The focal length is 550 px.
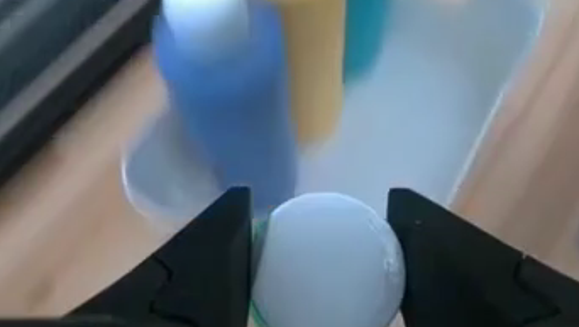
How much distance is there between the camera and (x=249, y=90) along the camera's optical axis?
19.3 cm

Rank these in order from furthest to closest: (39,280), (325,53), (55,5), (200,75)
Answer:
(55,5) > (39,280) > (325,53) > (200,75)

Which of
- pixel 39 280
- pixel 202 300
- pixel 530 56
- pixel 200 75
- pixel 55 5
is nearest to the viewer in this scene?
pixel 202 300

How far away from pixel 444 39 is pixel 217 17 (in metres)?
0.23

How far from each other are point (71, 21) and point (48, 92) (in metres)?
0.26

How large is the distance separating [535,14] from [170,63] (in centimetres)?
18.8

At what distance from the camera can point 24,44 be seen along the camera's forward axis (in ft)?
1.86

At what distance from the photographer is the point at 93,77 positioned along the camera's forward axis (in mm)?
347

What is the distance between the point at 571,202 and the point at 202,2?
0.24 metres

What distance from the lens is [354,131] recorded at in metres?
0.33

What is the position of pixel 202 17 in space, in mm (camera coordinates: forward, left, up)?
(173, 28, 47)

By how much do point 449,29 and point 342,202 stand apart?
0.30m

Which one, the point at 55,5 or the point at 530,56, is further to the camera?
the point at 55,5

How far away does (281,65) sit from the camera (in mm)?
203

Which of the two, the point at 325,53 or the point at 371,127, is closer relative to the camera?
the point at 325,53

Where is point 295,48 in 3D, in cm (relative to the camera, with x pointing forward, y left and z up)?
(23.5, -0.2, 5.0)

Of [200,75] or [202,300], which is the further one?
[200,75]

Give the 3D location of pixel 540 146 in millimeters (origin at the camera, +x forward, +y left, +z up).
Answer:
(325, -147, 10)

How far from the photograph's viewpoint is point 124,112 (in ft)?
1.14

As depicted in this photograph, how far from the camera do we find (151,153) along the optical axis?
250mm

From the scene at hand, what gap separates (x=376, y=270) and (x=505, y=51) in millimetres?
302

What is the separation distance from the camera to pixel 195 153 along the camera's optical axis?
284 mm

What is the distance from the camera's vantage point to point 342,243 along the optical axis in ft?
0.31
